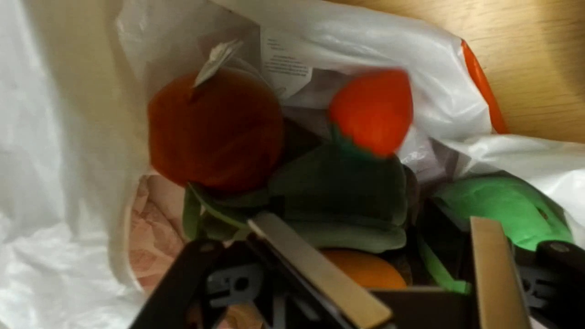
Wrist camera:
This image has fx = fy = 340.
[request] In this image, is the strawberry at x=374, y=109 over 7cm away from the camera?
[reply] yes
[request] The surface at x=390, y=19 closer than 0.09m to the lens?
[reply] no
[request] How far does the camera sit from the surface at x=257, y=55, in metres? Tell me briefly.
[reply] The surface at x=257, y=55 lies at roughly 0.184m from the camera.
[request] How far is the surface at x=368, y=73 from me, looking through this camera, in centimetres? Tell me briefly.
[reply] The surface at x=368, y=73 sits 16.7cm from the camera.
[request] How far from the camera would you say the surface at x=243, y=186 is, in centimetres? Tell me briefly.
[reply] The depth of the surface at x=243, y=186 is 16.6cm.
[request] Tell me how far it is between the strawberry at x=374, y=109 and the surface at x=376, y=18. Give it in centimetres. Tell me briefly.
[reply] distance from the strawberry at x=374, y=109 to the surface at x=376, y=18 is roughly 4.1cm
